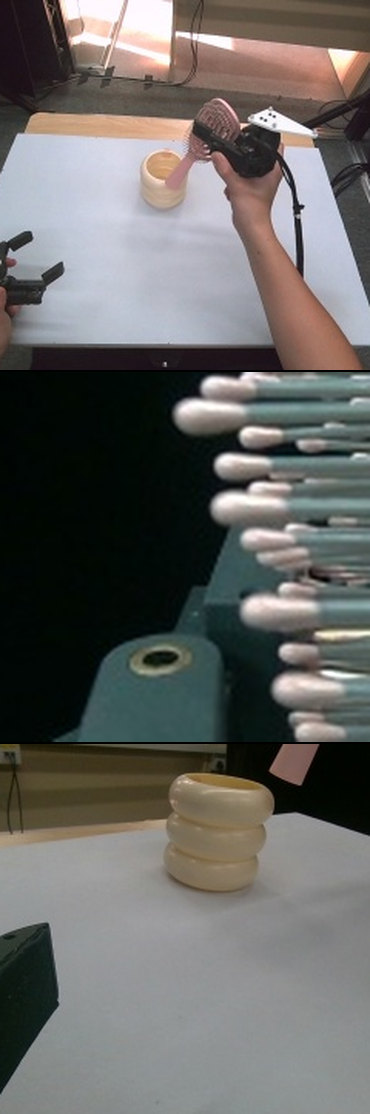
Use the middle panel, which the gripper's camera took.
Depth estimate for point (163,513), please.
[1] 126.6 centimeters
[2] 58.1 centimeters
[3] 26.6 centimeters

[1]

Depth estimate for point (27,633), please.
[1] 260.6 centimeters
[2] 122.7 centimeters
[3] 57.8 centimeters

[2]

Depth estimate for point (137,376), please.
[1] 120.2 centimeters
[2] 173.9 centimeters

[1]

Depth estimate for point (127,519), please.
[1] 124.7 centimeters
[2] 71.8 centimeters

[1]

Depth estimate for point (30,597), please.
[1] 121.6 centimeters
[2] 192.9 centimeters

[1]

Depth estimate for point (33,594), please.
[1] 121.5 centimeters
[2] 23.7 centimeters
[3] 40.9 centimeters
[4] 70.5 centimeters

[1]

